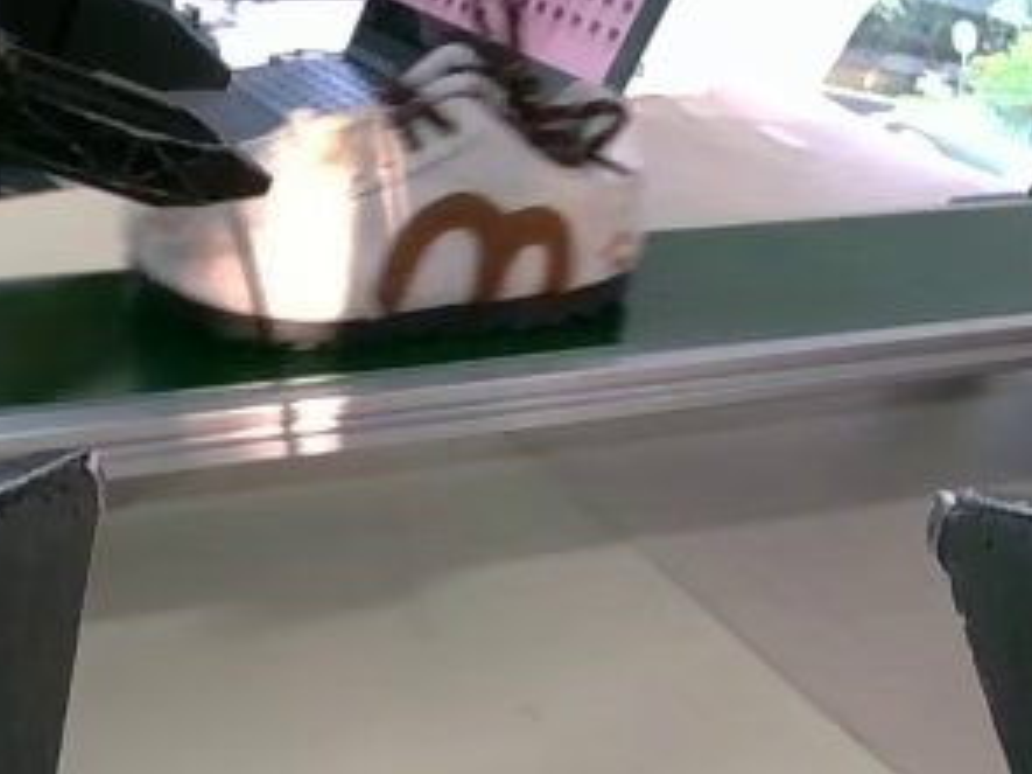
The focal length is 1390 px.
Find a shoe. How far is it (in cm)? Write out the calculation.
Location: (467, 204)
Opposite edges: (137, 216), (639, 174)
Size in pixels = √((639 - 137)² + (216 - 174)²) = 504 px
Actual size ≈ 14.2 cm
Distance = focal length · actual size / size in pixels = 1390 · 14.2 / 504 = 39.2 cm
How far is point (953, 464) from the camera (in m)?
0.50
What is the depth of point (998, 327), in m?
0.44
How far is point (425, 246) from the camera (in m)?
0.38
